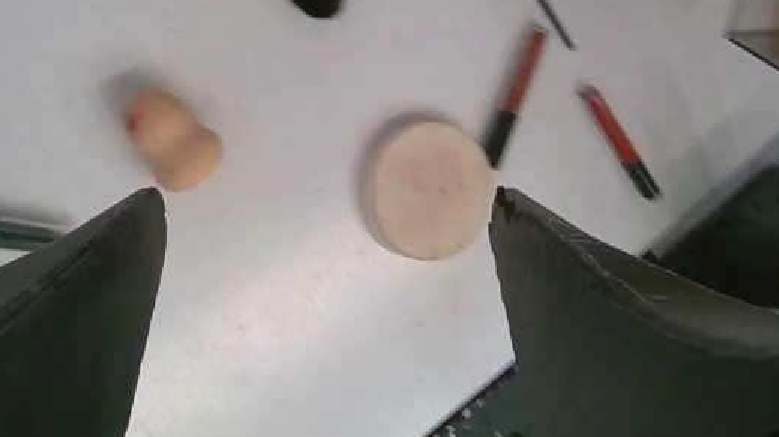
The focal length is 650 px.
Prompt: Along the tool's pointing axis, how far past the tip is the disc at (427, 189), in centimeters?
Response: 14.2

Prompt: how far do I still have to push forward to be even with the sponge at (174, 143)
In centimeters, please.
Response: 11.2

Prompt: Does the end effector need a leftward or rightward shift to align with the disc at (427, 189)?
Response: right

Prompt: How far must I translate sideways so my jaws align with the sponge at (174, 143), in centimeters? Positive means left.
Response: 7.5

